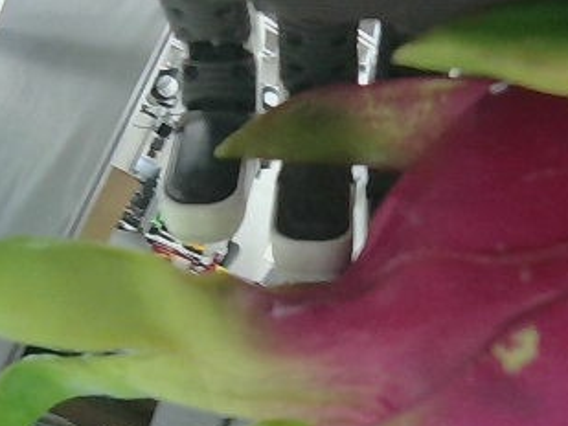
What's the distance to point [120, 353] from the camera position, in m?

0.132

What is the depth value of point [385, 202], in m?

0.114

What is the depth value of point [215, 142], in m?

0.158

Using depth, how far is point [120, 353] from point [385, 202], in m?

0.049

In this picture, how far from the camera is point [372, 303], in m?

0.109

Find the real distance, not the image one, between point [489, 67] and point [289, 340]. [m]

0.045

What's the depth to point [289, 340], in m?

0.115

